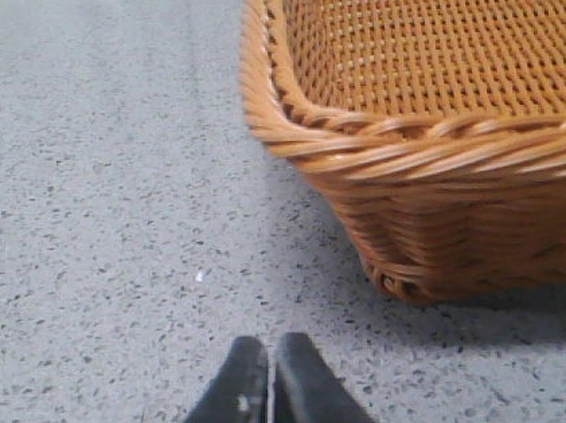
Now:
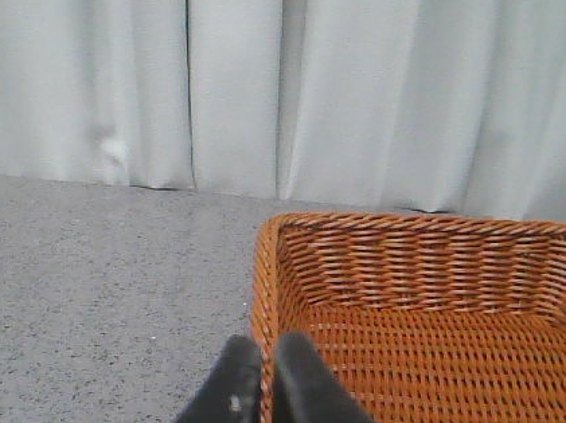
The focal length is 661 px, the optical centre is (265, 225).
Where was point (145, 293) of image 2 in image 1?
[141, 20]
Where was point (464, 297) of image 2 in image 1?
out of view
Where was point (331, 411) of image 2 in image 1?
on the gripper
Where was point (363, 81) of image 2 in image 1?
out of view
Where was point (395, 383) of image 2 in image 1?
[418, 29]
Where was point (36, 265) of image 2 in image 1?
[24, 17]
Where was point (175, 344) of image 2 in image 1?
[177, 48]
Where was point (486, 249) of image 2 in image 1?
out of view
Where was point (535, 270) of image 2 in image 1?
out of view
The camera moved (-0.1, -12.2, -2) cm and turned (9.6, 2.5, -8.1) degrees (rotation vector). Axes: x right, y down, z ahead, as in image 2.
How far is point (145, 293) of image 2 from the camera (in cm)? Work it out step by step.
Match in image 1: (141, 20)
Lens distortion: small
With the camera's turn undone = (141, 20) rotated by (-9.6, -2.5, 8.1) degrees = (138, 118)
Shift in y = 118 − 293 = -175 px
Pixels from centre = 118 − 225 = -107 px
Depth = (focal length × move down − pixels from centre × move ahead) / shift = (661 × (-12.2) − (-107) × (-2)) / (-175) = (-8064.2 − 214) / (-175) = -8278.2 / (-175) = 47.3 cm
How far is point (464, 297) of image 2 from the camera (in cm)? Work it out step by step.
Match in image 1: out of view, so can't triangulate
Estimated depth ≈ 45.6 cm
